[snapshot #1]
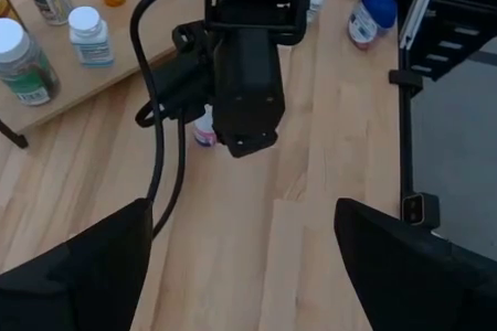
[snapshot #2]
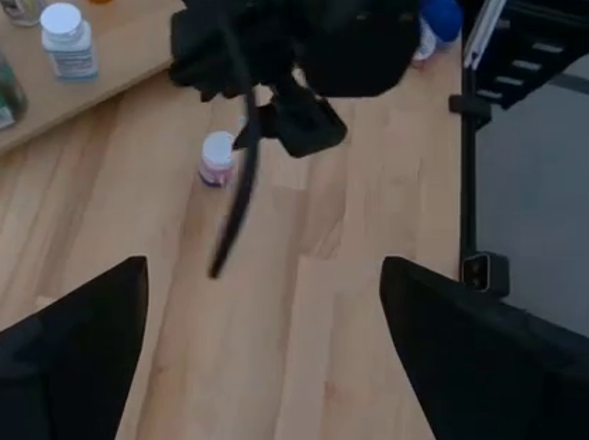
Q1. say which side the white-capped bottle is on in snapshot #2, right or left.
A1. left

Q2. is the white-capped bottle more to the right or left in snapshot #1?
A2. left

